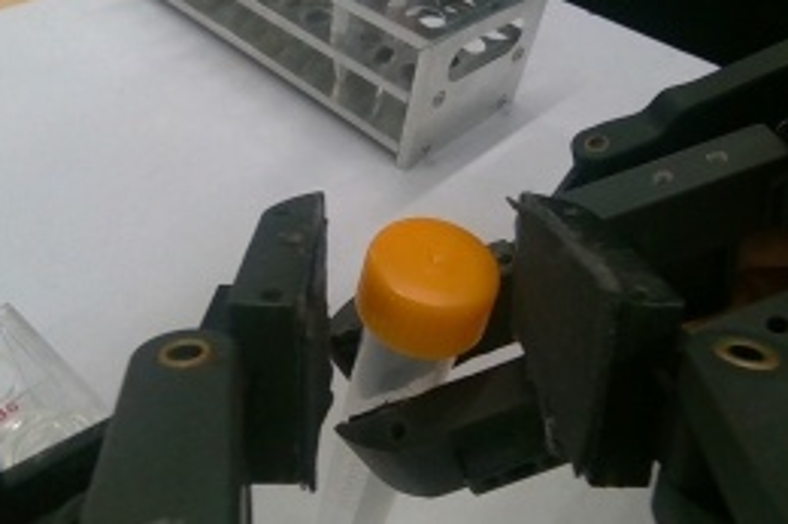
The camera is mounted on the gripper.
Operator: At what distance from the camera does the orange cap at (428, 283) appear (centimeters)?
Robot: 9.9 centimeters
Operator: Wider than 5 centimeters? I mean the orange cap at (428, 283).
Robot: nope
